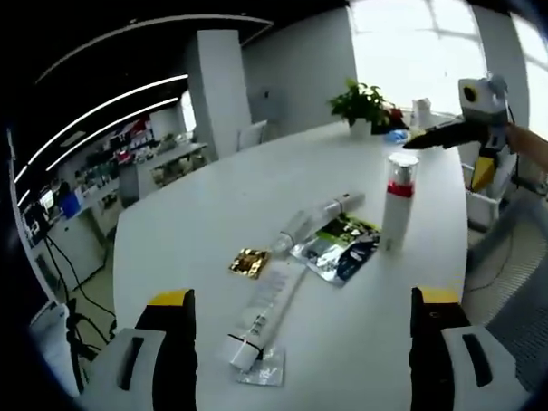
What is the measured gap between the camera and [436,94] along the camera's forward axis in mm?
1290

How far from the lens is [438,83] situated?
119.1 cm

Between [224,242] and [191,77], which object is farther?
[191,77]

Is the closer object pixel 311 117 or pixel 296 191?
pixel 296 191

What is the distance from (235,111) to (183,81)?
3.42 m

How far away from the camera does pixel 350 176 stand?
22.02 inches

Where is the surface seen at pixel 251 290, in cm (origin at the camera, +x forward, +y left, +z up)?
(28.0, 3.8, -13.2)

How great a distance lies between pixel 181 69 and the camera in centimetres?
320.7

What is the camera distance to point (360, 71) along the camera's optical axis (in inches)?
70.72

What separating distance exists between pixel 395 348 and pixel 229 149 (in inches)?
114.60

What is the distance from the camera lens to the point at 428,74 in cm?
122.2

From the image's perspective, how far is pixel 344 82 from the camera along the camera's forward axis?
2010 mm

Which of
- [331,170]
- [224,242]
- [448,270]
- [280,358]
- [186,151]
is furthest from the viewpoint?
[186,151]

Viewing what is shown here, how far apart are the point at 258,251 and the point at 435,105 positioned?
242.3 cm

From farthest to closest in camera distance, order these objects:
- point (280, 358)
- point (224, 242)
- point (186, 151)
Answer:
point (186, 151) → point (224, 242) → point (280, 358)

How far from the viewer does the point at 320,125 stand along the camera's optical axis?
2.60 m

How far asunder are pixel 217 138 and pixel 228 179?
2103 mm

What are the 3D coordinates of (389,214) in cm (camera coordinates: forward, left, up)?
(23.4, -16.0, -1.2)

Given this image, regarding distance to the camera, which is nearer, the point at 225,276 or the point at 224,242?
the point at 225,276

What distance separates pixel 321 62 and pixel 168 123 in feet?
17.33

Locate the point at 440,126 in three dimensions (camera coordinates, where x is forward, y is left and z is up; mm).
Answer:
(192, -251, 127)

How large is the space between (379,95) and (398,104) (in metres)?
1.34

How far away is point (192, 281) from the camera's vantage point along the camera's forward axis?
0.31m
